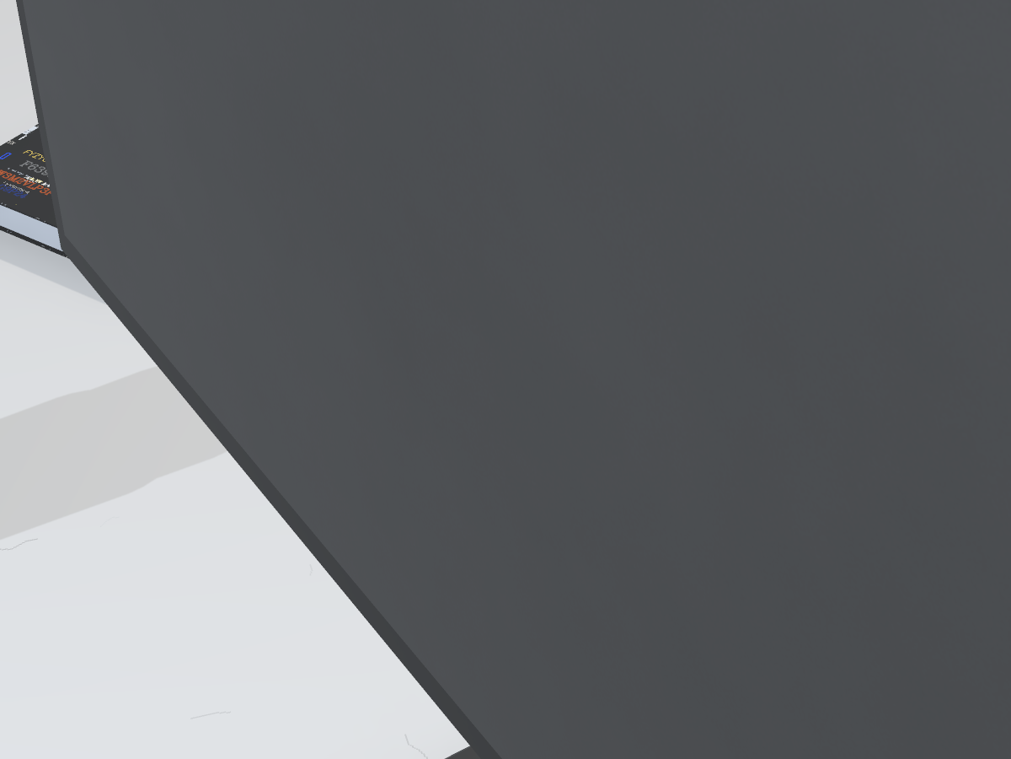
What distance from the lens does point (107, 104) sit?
0.535 metres

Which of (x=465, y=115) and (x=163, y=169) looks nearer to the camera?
(x=465, y=115)

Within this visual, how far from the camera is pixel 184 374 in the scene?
56.2 centimetres

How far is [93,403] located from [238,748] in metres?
0.209

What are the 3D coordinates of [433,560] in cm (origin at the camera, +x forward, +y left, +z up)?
(43.6, 1.8, -4.5)

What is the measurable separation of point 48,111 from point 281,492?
0.551 ft

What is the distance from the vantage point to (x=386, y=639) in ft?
1.598

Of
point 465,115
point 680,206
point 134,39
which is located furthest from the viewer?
point 134,39

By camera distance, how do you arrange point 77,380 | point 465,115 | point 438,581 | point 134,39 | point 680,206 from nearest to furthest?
point 680,206 < point 465,115 < point 438,581 < point 134,39 < point 77,380

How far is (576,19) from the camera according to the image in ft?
0.977

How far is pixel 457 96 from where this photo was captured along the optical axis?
34.3 cm

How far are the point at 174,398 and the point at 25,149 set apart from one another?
0.682 feet

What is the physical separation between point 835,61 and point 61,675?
1.535ft

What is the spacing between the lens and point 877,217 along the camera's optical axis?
0.249 meters

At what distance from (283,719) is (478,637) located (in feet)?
0.699

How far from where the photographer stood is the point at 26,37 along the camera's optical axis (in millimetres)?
587

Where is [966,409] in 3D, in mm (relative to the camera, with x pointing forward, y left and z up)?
(247, -64, -4)

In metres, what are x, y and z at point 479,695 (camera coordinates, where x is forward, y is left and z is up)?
(0.440, 0.006, -0.079)

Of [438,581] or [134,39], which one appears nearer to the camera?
[438,581]

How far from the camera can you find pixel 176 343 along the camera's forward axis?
55.9 cm

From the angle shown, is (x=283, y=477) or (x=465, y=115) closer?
(x=465, y=115)

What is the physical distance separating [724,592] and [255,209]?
19.1cm

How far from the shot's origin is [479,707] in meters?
0.443
